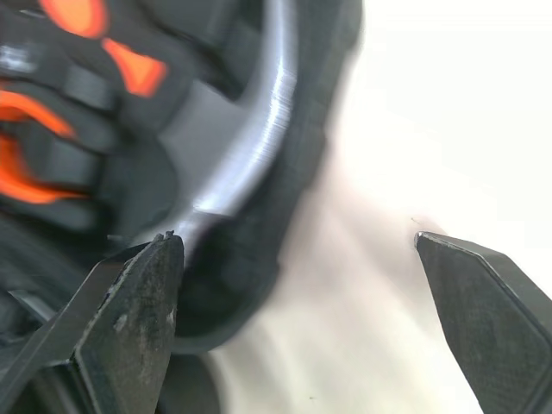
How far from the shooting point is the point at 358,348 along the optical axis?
11.2 centimetres

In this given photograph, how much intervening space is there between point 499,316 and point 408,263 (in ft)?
0.131

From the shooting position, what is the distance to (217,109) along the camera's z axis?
10.4 cm

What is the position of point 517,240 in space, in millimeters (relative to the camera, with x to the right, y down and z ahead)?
(66, 9, 92)

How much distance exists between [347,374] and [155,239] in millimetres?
78

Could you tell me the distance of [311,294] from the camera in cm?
11.8

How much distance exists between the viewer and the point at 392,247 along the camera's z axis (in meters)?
0.107

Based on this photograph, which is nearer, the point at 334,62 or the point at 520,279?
the point at 520,279

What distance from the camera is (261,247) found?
4.52 inches

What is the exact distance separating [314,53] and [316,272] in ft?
0.228

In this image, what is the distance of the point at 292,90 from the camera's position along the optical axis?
0.319ft

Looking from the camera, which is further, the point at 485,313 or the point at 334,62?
the point at 334,62

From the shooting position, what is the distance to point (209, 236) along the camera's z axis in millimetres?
106

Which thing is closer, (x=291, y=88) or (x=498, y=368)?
(x=498, y=368)

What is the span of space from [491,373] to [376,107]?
0.078m

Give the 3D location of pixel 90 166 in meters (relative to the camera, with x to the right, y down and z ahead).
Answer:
(-0.071, -0.015, 0.128)

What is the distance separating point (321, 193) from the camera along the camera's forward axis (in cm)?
11.4

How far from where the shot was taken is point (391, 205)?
10.7cm

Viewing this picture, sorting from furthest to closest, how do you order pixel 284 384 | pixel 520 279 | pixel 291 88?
pixel 284 384
pixel 291 88
pixel 520 279

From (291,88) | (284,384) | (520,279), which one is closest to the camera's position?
(520,279)

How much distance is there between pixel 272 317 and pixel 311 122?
0.071 metres

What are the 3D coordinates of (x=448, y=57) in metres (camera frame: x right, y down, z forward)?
(0.051, -0.045, 0.101)

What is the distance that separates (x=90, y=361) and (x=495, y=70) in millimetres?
121
